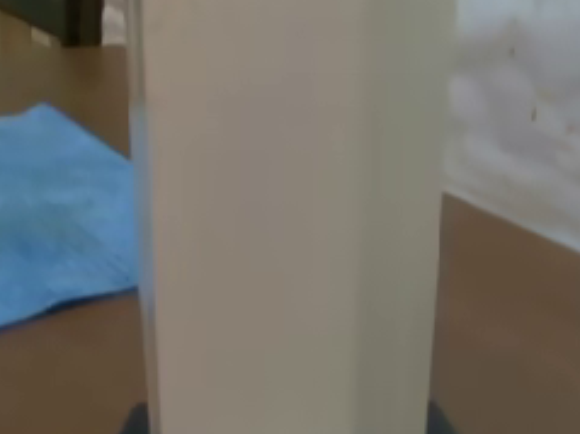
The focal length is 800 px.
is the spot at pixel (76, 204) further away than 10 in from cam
Yes

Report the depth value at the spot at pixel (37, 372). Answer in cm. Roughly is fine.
Around 38 cm

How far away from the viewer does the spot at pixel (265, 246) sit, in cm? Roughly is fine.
Around 6 cm

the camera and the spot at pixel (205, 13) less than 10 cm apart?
Yes

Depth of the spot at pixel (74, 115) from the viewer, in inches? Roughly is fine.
Around 27 in

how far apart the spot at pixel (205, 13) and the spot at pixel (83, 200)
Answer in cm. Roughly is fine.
Around 50 cm

